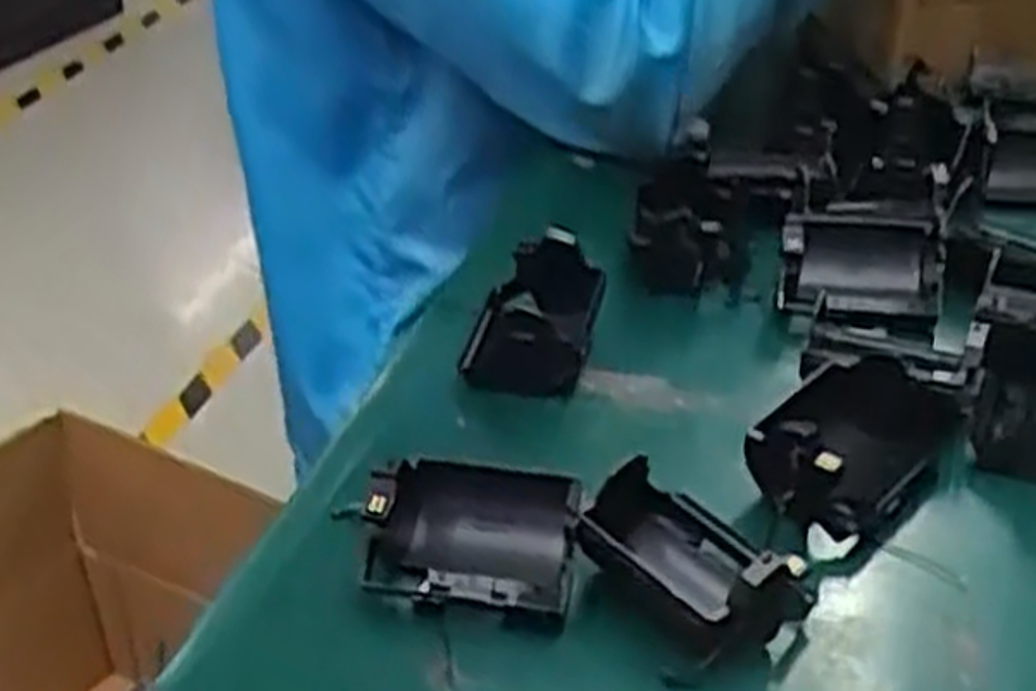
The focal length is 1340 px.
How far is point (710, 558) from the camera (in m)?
0.421
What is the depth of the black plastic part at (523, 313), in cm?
56.6
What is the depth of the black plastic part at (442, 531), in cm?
45.4
